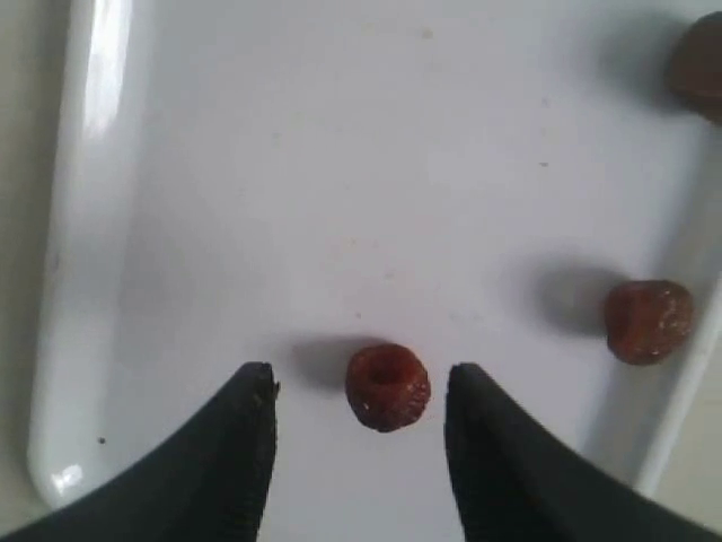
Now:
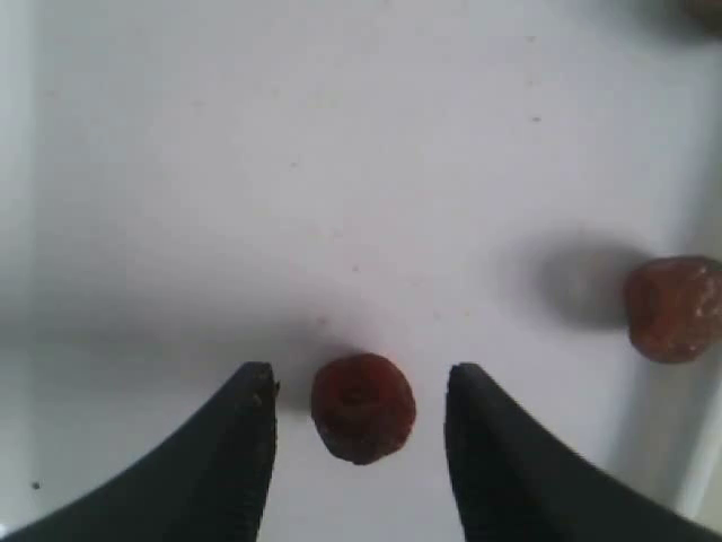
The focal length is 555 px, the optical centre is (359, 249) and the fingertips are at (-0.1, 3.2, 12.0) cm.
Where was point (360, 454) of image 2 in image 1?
[383, 424]
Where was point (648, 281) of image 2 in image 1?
[623, 299]
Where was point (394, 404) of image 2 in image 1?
[413, 386]
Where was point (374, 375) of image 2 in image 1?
[397, 361]
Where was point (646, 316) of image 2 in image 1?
[621, 326]
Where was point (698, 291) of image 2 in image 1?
[662, 308]
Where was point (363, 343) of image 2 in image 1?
[390, 335]
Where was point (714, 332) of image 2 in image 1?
[673, 341]
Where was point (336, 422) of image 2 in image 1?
[367, 396]
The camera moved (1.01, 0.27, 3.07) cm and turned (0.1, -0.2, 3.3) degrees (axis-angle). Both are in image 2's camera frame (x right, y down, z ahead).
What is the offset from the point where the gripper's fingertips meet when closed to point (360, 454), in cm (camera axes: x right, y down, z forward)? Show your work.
Match in image 1: (383, 424)
Lens distortion: small
Without the rotation = (383, 424) rotated by (-0.1, 0.2, -3.3) degrees = (395, 423)
Shift in x = 395 - 360 = 35 px
Pixels from centre = 395 - 359 = 36 px
Depth = (focal length * move right - pixels from centre * move ahead) / shift = (555 * 1.01 - 36 * 3.07) / 35 = (560.55 - 110.52) / 35 = 450.03 / 35 = 12.9 cm
Right of the camera = (x - centre x) * depth / focal length = (360 - 359) * 12.9 / 555 = 0.0 cm
Down from the camera = (y - centre y) * depth / focal length = (454 - 249) * 12.9 / 555 = 4.8 cm
Offset = (right, down, depth) - fingertips = (0.0, 4.8, 12.9) - (-0.1, 3.2, 12.0) = (0.1, 1.6, 0.9) cm
If I closed now, would that point be between the fingertips? maybe
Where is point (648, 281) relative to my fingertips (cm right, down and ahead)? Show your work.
Match in image 1: (623, 299)
Lens distortion: small
Without the rotation = (623, 299) rotated by (-0.1, 0.2, -3.3) degrees = (628, 285)
Shift in x = 628 - 648 = -20 px
Pixels from centre = 628 - 359 = 269 px
Depth = (focal length * move right - pixels from centre * move ahead) / shift = (555 * 1.01 - 269 * 3.07) / (-20) = (560.55 - 825.83) / (-20) = -265.28 / (-20) = 13.3 cm
Right of the camera = (x - centre x) * depth / focal length = (648 - 359) * 13.3 / 555 = 6.9 cm
Down from the camera = (y - centre y) * depth / focal length = (281 - 249) * 13.3 / 555 = 0.8 cm
Offset = (right, down, depth) - fingertips = (6.9, 0.8, 13.3) - (-0.1, 3.2, 12.0) = (7.0, -2.4, 1.3) cm
If I closed now, would that point be between the fingertips? no
